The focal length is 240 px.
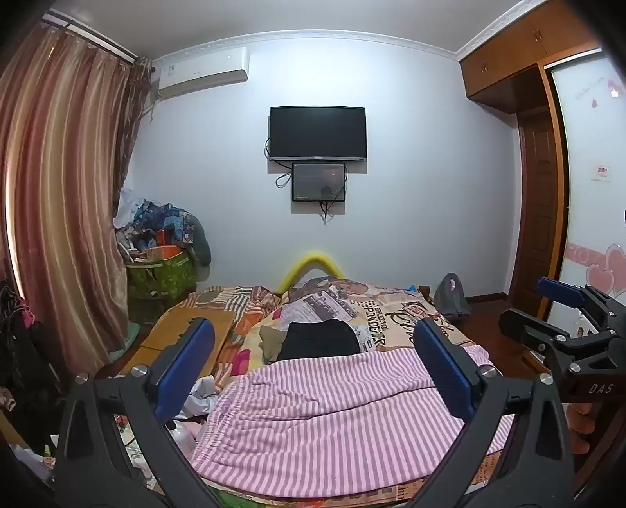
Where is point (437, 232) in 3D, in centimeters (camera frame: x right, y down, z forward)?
(105.7, -17.3, 187.1)

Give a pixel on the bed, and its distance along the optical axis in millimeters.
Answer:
[395, 312], 922 millimeters

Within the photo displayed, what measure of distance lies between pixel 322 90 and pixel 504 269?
2.483m

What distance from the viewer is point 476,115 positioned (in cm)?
160.9

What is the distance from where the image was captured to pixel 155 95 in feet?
4.983

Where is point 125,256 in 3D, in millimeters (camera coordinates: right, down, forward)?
(-1416, 25, 1400)

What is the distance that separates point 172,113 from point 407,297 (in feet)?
7.451

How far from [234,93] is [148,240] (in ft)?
4.435

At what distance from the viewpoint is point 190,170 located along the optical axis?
1.708 metres

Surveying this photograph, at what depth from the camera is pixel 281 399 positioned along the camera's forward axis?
468 mm

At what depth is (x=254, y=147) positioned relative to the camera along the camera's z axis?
1.693 metres

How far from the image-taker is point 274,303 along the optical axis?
1.298 m

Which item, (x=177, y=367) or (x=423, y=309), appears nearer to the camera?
(x=177, y=367)

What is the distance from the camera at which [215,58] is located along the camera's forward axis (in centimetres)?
136.5

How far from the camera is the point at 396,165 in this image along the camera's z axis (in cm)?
173.8

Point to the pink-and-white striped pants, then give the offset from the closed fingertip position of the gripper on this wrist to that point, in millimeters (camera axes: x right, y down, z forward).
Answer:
[337, 406], offset (50, 299, 311)

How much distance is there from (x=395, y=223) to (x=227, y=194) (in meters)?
1.356

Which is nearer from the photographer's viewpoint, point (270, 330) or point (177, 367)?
point (177, 367)

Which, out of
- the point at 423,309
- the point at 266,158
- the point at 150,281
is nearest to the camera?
the point at 423,309

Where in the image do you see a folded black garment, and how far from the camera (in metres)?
(319, 340), 0.716 metres
